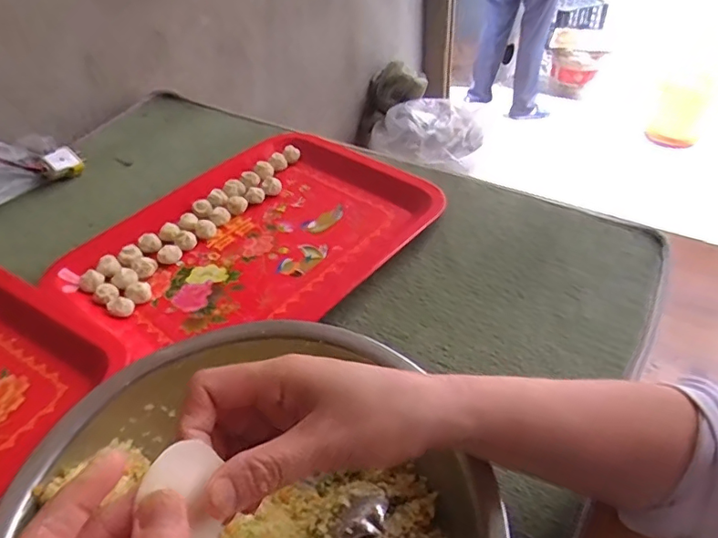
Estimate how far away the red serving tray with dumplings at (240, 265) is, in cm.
56.9
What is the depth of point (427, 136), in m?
1.335
